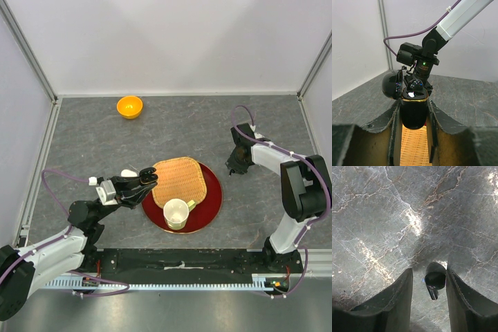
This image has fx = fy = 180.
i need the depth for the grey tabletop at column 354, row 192 5.4 inches
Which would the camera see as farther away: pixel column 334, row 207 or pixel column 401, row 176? pixel column 334, row 207
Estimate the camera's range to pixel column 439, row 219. 5.2 inches
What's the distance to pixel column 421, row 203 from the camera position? 5.1 inches
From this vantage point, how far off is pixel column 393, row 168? 4.9 inches
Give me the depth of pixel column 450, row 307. 4.5 inches
